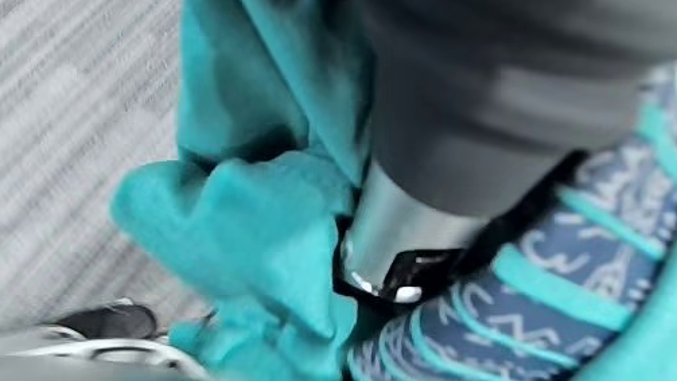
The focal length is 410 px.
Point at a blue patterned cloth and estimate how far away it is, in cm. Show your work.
Pixel: (485, 338)
Edges: (520, 234), (614, 336)
Size in pixels = √((614 - 520)² + (336 - 234)²) = 139 px
True size ≈ 2.9 cm
Depth = focal length × true size / size in pixels = 410 × 2.9 / 139 = 8.6 cm
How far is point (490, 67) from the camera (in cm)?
8.0
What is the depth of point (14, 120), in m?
0.593
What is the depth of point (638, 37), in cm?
7.6
